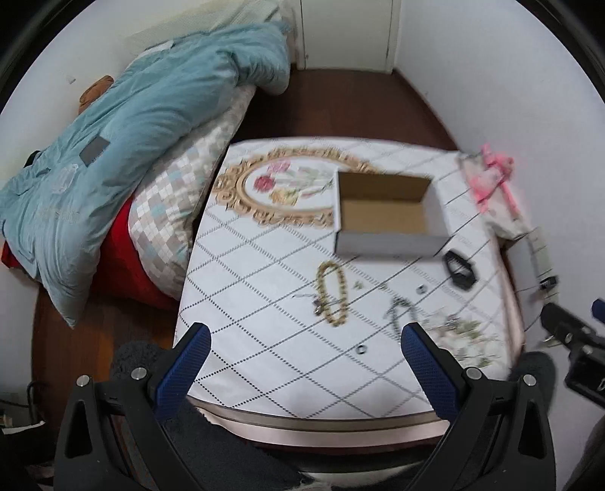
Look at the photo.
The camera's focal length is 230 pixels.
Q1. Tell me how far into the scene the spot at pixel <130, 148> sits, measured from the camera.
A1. 330mm.

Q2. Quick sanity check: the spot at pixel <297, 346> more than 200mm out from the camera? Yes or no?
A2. Yes.

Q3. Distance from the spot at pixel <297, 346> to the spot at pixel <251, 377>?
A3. 81mm.

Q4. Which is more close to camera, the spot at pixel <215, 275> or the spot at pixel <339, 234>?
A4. The spot at pixel <339, 234>.

